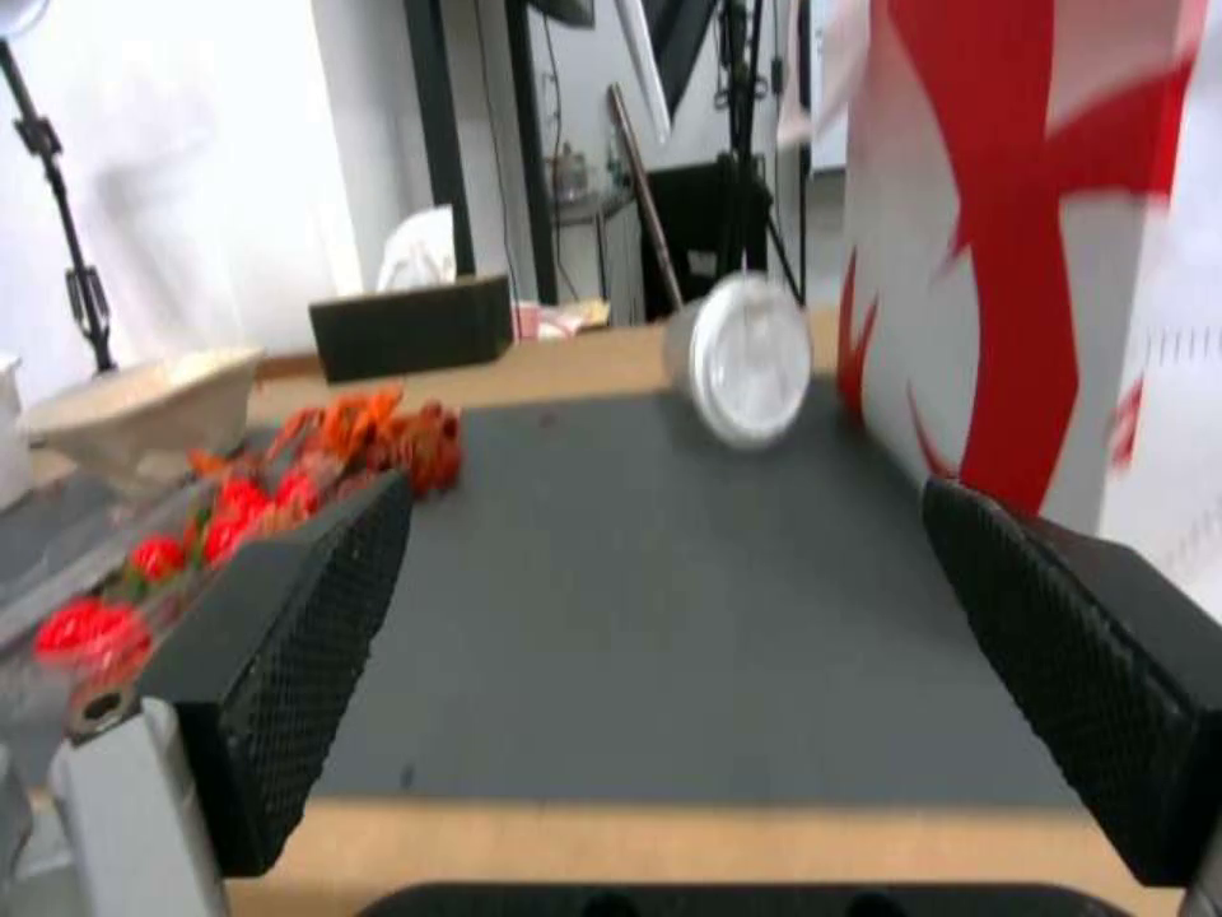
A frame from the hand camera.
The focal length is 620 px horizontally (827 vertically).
Hey, how wide's the white lid @ x=752, y=335? Probably around 8.5 centimetres.
how far away is the white lid @ x=752, y=335 from the camera in this shot The camera is 41.9 centimetres from the white lid @ x=752, y=335.
